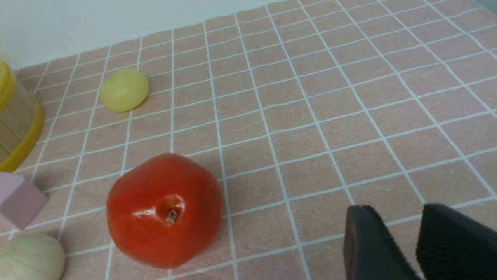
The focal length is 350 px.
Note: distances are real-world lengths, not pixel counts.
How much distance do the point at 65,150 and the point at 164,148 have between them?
0.374 feet

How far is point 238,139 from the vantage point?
0.340m

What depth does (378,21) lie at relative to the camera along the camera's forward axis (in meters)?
0.441

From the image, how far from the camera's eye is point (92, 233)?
0.963 ft

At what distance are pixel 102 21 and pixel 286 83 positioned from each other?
303mm

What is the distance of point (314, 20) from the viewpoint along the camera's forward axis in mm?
473

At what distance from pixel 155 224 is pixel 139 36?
0.402 metres

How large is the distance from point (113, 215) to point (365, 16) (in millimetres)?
390

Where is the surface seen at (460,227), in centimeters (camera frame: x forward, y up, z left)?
(9.2, -2.1, -5.3)

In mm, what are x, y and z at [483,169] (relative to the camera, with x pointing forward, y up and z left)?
(271, -17, -174)

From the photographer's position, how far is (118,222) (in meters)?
0.218

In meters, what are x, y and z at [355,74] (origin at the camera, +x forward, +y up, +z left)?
(0.377, 0.077, -0.107)

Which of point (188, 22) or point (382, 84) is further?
point (188, 22)

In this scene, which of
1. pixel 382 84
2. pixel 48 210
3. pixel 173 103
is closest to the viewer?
pixel 48 210

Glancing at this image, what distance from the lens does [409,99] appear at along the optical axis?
33.7cm

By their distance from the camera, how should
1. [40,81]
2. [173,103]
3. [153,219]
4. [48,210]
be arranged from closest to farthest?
[153,219] → [48,210] → [173,103] → [40,81]

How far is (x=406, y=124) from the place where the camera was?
1.035ft

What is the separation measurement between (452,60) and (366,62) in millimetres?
85

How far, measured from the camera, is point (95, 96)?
438mm

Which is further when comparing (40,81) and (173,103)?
(40,81)

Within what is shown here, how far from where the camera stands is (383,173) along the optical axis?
284mm

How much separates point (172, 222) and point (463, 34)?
0.372 metres

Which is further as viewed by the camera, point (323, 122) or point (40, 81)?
point (40, 81)
